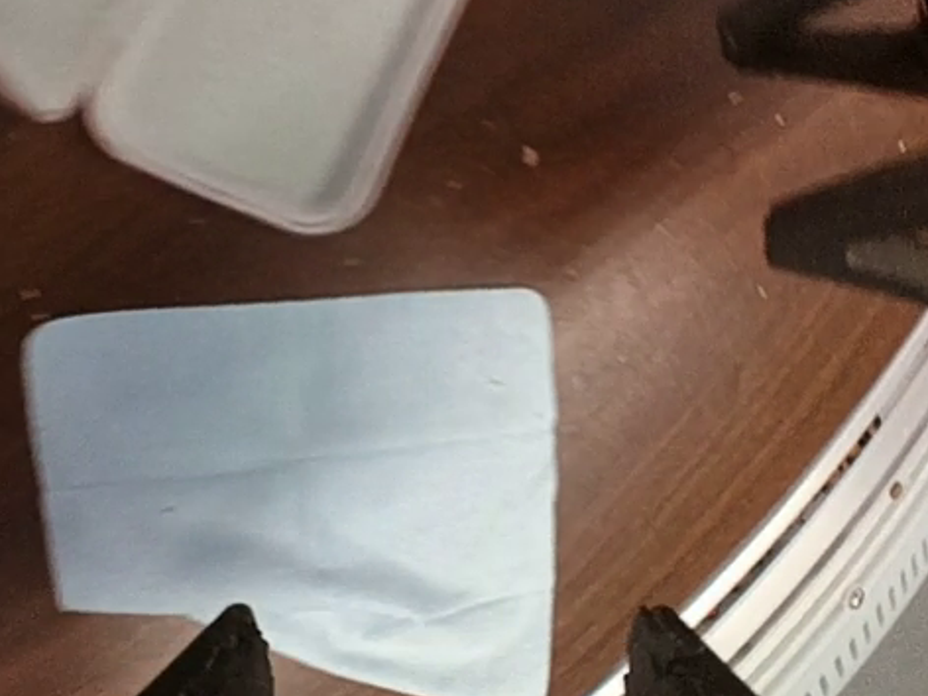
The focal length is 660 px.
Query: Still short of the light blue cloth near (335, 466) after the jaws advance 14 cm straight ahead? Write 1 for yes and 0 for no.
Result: 0
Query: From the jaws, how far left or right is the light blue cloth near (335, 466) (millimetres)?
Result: 28 mm to the left
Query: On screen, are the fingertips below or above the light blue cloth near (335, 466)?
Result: below
